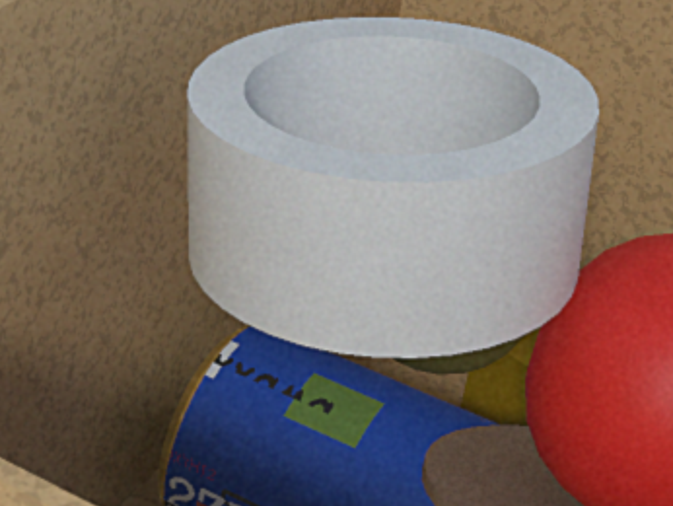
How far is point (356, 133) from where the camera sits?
18.36 inches

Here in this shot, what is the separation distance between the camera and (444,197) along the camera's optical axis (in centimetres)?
37.7

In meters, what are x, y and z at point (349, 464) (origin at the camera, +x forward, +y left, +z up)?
(0.493, -0.004, -0.064)

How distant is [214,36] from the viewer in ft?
1.614

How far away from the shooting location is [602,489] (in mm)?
420

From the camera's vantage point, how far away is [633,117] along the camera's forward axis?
1.996ft

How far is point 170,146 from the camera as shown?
0.491m

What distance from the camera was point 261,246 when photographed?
394 millimetres

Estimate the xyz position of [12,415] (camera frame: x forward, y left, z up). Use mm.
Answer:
(461, 94, -47)

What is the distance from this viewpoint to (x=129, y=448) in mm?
547

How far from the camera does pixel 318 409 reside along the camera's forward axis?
50.3cm
